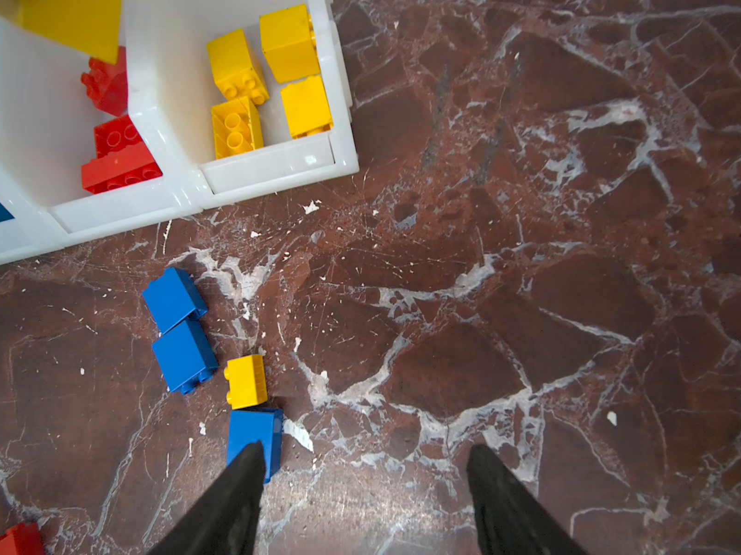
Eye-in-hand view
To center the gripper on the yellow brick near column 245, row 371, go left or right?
left
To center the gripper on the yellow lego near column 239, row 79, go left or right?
left
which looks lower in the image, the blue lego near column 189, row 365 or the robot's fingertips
The robot's fingertips.
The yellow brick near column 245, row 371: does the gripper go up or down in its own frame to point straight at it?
down
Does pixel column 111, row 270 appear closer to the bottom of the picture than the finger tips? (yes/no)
No.
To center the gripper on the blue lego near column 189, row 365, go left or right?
left
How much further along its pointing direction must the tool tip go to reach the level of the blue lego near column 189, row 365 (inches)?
4.5
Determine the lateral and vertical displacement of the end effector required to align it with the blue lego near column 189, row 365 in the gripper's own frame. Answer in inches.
left by 4.8, down by 2.6
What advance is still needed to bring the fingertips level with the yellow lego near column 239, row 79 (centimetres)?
22.4
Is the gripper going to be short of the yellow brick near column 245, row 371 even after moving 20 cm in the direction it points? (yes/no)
No.
